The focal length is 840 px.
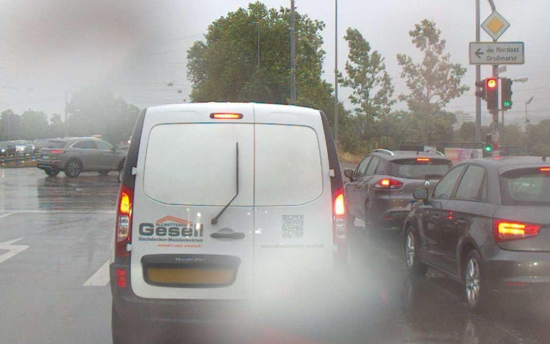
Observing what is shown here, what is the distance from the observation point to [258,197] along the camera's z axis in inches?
228

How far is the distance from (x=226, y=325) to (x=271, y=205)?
0.83 metres

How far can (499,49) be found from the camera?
23223mm

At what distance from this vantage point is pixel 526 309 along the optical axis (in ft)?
24.2

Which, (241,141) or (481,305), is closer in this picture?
(241,141)

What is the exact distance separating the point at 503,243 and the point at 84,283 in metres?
3.81

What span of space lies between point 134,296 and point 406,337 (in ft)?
6.14

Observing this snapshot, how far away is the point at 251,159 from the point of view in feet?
19.0

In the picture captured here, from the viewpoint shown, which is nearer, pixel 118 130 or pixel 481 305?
pixel 118 130

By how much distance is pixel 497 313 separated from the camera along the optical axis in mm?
7518

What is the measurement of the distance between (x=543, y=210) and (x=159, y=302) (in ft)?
11.7

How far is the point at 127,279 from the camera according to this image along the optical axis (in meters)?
5.80

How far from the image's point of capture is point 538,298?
7.36 metres

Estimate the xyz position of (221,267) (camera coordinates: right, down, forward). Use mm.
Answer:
(-362, 615, 5688)

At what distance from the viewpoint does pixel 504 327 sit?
7381mm

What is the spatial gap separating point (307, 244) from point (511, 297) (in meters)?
2.63

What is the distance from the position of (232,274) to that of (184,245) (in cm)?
39

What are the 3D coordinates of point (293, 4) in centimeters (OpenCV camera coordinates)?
(151, -1280, 6688)

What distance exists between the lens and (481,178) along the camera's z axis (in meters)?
7.58

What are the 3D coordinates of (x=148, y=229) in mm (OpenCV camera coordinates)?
(-868, 376, 5743)

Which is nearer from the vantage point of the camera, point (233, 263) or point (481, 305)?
point (233, 263)
